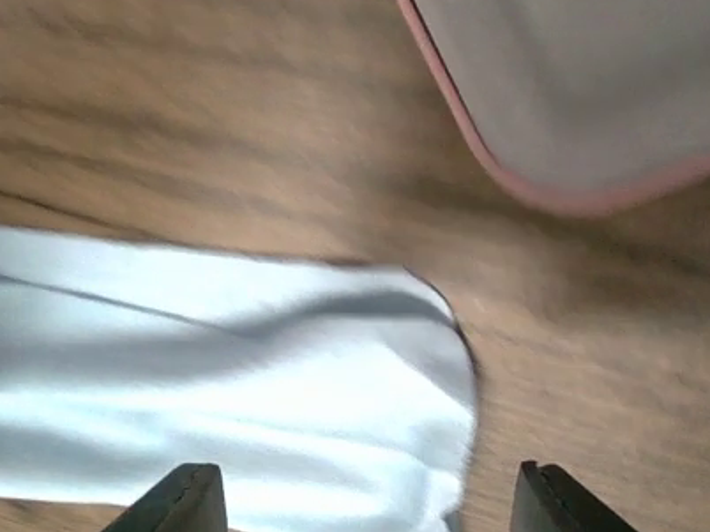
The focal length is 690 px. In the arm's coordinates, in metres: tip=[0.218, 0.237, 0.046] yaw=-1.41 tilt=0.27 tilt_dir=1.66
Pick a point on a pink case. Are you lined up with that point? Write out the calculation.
Pink case: pixel (645, 9)
Going straight down, the gripper lands at: (415, 379)
Gap right in the image ≈ 0.028 m
Gap up in the image ≈ 0.063 m
Image right, in the arm's axes = (cos(yaw), sin(yaw)) = (cos(-1.41), sin(-1.41)) = (0.160, -0.987)
Image up, in the arm's axes = (-sin(yaw), cos(yaw)) = (0.987, 0.160)
Move = gap right × image right + gap up × image up = 0.028 × (0.160, -0.987) + 0.063 × (0.987, 0.160) = (0.067, -0.018) m
Goal = tip + move = (0.218, 0.237) + (0.067, -0.018) = (0.285, 0.219) m
Distance to move = √(0.067² + (-0.018)²) = 0.069 m
Lined up (within 0.02 m)? 0.069 ≥ 0.02, so no
